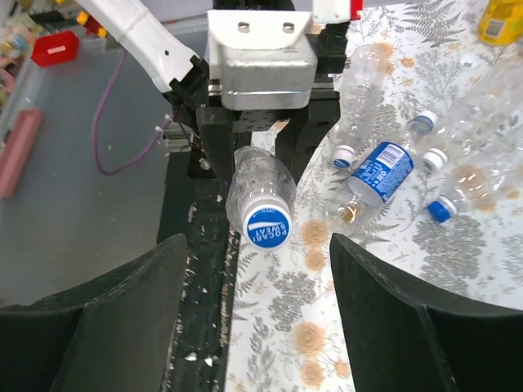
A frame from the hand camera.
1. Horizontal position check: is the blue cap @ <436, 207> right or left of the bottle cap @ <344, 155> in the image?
Right.
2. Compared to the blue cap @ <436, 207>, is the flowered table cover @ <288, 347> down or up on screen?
Down.
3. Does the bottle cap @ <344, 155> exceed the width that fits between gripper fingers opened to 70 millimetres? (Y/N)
N.
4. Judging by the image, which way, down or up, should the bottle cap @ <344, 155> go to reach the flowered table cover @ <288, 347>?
Down.
